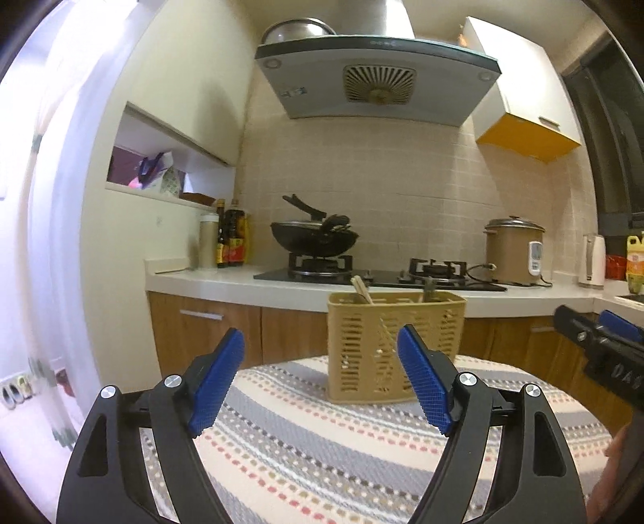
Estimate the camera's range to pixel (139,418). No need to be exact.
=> It's about 6 cm away.
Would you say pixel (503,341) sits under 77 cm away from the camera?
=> yes
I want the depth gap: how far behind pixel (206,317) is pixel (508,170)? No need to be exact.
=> Looks like 36 cm.
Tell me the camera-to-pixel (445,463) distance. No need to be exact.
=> That's 4 cm.
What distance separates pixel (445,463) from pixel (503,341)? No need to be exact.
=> It comes to 67 cm.
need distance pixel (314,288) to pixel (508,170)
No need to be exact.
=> My estimate is 123 cm.
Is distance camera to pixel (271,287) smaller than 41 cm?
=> no
